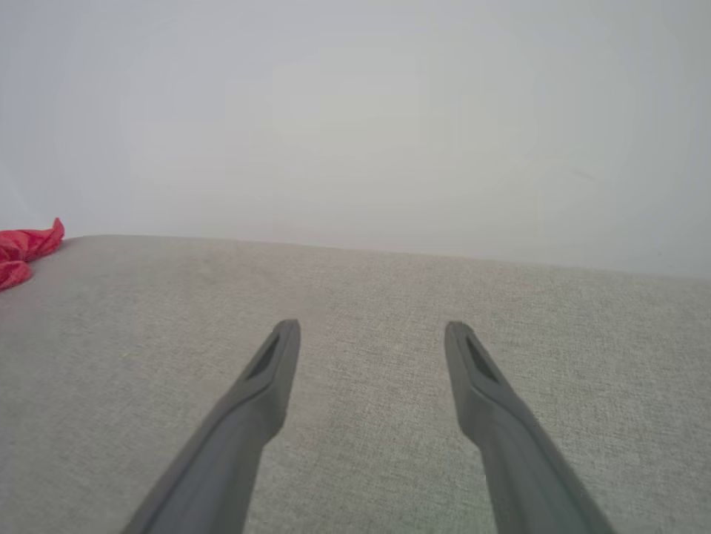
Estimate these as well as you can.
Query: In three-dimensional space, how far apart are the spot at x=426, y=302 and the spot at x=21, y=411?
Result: Approximately 27.0 cm
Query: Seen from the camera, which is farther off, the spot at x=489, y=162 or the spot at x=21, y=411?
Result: The spot at x=489, y=162
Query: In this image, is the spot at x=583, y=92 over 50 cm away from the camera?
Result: No
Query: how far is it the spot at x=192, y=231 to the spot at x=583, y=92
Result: Approximately 60.3 cm
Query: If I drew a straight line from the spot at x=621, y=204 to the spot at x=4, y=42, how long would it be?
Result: Approximately 92.0 cm
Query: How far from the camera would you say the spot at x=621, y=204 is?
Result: Approximately 38.3 cm
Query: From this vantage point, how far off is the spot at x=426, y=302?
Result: Approximately 25.8 cm
